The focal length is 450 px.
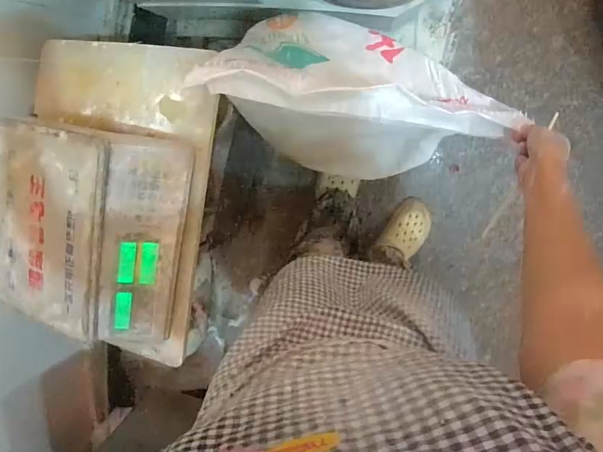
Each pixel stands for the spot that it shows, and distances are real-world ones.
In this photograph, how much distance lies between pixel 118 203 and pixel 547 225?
53.4 centimetres

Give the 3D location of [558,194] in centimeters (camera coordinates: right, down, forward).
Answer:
(26.5, -2.8, 40.8)

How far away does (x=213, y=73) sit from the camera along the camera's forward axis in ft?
1.742

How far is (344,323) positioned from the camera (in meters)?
0.623

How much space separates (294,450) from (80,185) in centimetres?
48.9

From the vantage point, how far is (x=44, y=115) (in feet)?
2.268

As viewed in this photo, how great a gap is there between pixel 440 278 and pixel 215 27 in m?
0.926

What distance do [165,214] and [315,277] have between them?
259 mm

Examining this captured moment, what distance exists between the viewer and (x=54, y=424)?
92.9 cm

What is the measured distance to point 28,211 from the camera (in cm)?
59.0

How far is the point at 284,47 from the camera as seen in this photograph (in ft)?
2.249

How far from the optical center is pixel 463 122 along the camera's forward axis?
1.805ft

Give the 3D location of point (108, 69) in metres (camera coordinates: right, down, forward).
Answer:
(-0.311, -0.254, 0.653)

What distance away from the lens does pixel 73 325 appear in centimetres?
62.1

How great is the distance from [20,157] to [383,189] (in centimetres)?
88.4

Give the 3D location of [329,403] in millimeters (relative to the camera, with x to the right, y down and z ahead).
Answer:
(20, 117, 281)

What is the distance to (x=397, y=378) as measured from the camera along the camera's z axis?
283 mm

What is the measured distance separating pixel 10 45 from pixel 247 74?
491 millimetres
